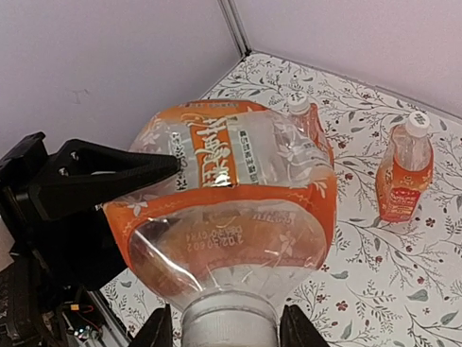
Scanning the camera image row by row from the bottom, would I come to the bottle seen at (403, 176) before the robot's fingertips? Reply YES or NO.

NO

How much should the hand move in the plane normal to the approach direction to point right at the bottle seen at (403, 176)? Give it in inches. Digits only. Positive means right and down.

(9.3, 3.8)

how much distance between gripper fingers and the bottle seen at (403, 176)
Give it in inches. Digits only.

14.4

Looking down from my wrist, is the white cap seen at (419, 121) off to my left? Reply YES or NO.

NO

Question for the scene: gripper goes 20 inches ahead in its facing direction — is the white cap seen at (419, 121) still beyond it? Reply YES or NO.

NO

